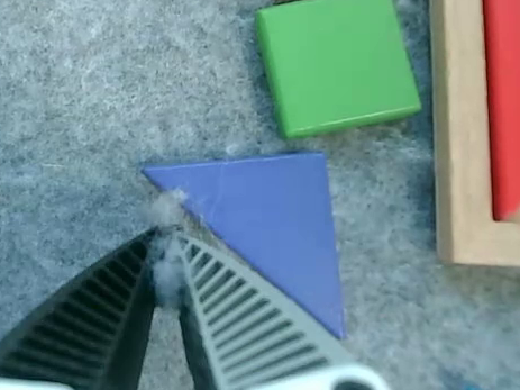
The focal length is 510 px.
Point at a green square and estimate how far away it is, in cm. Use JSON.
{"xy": [338, 69], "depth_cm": 12.9}
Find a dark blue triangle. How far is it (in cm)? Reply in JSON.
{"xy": [265, 203], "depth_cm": 12.7}
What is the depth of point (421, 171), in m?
0.13
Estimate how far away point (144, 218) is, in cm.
13.8
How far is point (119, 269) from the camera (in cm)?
11.1
